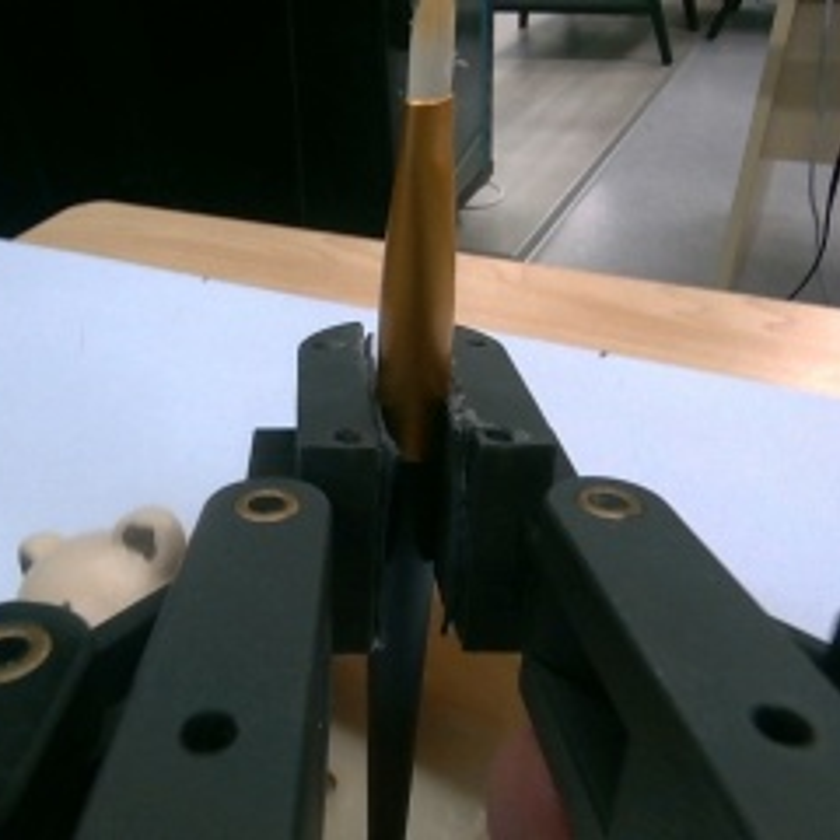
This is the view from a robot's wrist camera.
length estimate for the gold ferrule (cm)	4.2
the gold ferrule observed depth (cm)	9.0
